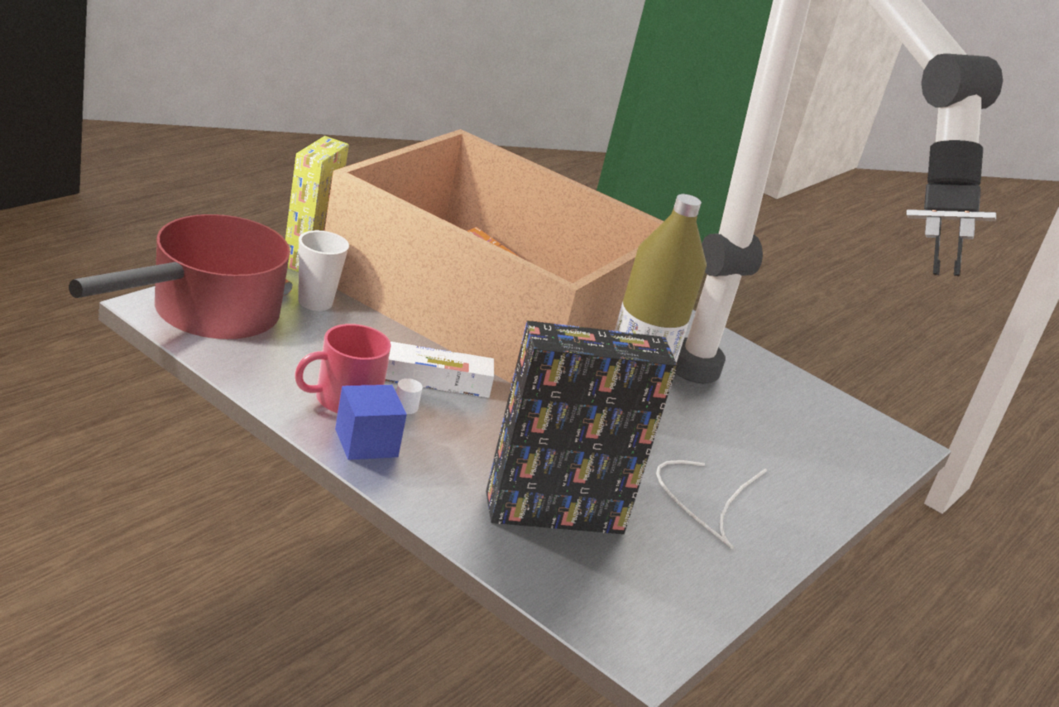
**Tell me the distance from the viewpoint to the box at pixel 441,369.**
The distance between the lens and the box at pixel 441,369 is 166 centimetres.

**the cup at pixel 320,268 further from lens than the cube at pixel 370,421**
yep

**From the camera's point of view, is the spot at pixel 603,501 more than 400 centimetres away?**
nope

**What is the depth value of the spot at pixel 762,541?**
The spot at pixel 762,541 appears at a camera distance of 154 centimetres.

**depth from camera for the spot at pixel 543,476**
The image puts the spot at pixel 543,476 at a depth of 144 centimetres.

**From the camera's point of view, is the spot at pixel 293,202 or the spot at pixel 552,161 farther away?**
Out of the spot at pixel 552,161 and the spot at pixel 293,202, the one further from the camera is the spot at pixel 552,161.

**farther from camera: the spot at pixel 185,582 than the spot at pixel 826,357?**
nope

